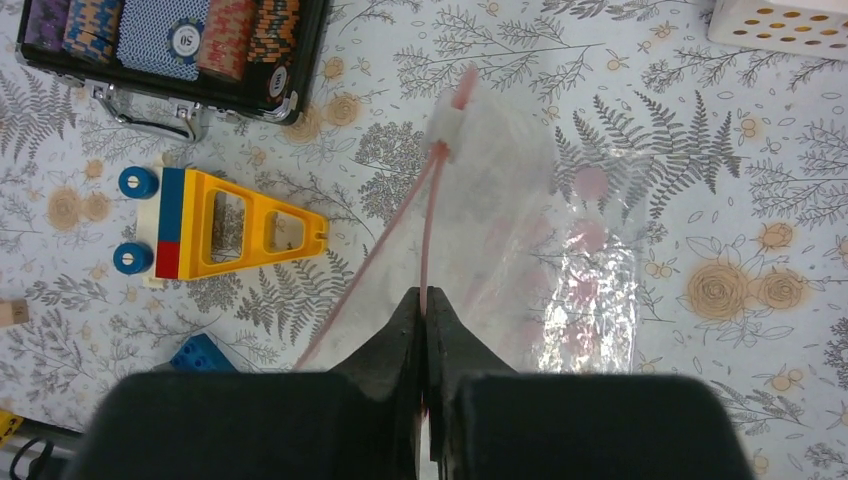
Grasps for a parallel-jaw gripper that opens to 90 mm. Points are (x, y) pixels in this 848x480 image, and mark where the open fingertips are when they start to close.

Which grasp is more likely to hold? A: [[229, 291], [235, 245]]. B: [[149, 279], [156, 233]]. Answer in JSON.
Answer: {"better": "A", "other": "off_balance"}

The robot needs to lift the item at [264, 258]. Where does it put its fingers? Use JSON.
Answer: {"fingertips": [[256, 281], [267, 182]]}

